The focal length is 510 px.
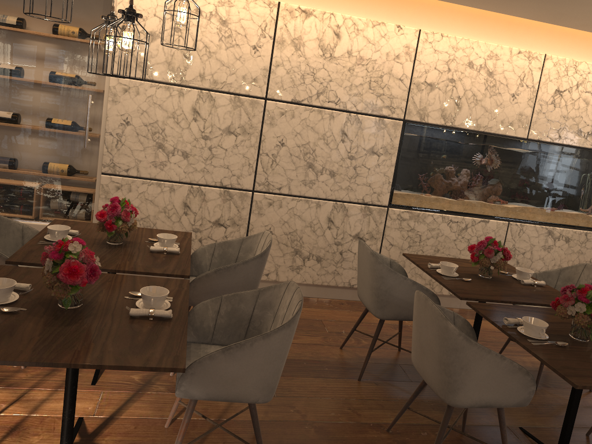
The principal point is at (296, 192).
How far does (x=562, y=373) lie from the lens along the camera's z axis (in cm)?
219

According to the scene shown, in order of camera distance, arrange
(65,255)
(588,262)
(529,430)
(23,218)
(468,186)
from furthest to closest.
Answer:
(588,262) → (468,186) → (23,218) → (529,430) → (65,255)

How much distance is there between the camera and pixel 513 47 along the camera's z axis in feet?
15.1

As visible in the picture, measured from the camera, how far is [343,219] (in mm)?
4602

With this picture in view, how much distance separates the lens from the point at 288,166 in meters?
4.42

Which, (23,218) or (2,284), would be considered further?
(23,218)

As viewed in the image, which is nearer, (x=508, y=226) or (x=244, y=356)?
(x=244, y=356)

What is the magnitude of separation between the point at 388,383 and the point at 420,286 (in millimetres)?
691

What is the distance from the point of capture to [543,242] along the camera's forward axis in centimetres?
503

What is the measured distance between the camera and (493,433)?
2948 millimetres

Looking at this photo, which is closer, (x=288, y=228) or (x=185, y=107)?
(x=185, y=107)

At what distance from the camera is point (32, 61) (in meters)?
3.95

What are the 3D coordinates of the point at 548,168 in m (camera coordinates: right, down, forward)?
(2.42, -0.23, 4.91)

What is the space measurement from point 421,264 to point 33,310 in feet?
8.24

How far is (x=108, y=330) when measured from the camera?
196 cm

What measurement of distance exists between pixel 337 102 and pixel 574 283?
7.71ft

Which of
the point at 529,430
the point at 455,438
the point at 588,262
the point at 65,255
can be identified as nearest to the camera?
the point at 65,255

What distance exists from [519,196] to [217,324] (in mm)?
3533

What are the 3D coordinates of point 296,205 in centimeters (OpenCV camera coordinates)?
(0, 12, 449)

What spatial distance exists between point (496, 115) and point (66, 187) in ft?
12.5

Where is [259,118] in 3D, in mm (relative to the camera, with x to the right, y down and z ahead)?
(-304, -621, 4300)

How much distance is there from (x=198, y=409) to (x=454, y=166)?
10.3 ft

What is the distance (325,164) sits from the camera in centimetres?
448
